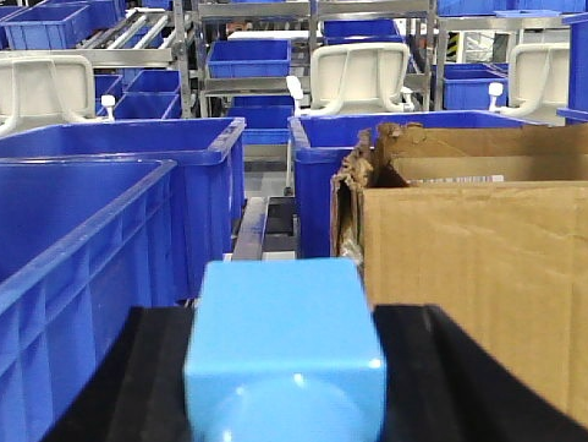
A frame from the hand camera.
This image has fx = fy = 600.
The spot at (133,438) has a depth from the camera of 8 cm.
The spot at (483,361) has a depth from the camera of 9 cm.
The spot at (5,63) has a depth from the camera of 178 cm.
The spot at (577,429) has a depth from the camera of 8 cm.
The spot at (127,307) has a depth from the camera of 48 cm.
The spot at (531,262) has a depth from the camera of 32 cm.
